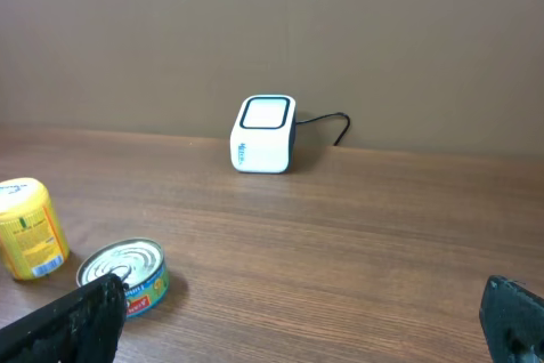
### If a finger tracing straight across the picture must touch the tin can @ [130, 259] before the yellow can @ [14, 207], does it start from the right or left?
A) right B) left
A) right

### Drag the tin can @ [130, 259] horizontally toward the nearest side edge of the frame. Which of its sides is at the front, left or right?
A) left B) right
A) left

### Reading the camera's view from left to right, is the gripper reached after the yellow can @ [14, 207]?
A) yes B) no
A) yes

